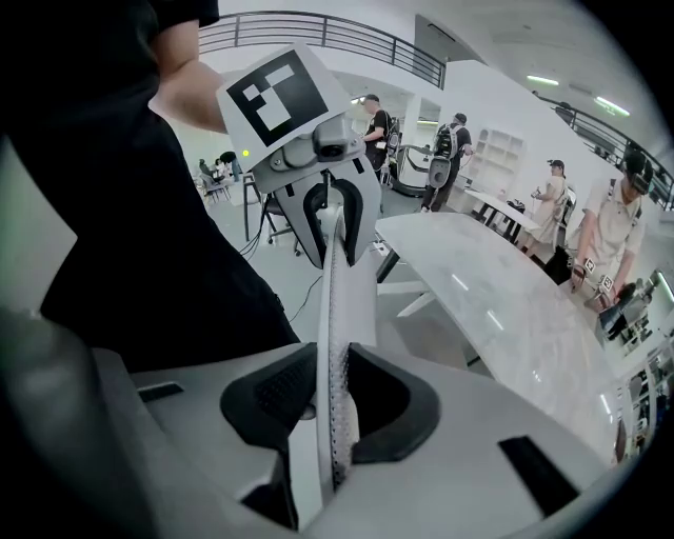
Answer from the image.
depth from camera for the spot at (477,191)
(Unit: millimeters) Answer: 2550 mm from the camera.
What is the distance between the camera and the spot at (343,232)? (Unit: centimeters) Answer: It's about 20.4 cm away.
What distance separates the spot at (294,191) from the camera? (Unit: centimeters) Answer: Estimated at 14.2 cm.
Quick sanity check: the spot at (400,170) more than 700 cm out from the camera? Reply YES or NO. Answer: NO
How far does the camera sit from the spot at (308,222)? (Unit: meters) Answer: Estimated at 0.157 m.
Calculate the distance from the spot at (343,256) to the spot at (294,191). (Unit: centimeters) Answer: It comes to 8.7 cm.
